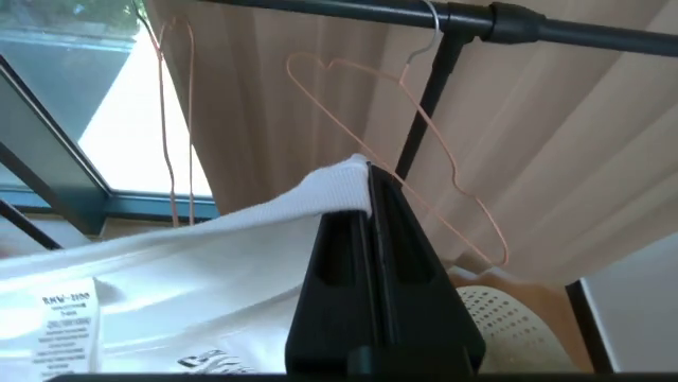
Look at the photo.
Point (481, 186) and point (574, 31): which one is nearer to the camera?
=> point (574, 31)
Need the farther of point (571, 233) and point (588, 31) from the camera.
=> point (571, 233)
depth check: point (609, 272) beyond point (511, 111)? (Y/N)
=> Y
Point (560, 315) — depth?
=> 131cm
Let me check the distance from point (511, 111) to point (560, 315).
=> 107cm
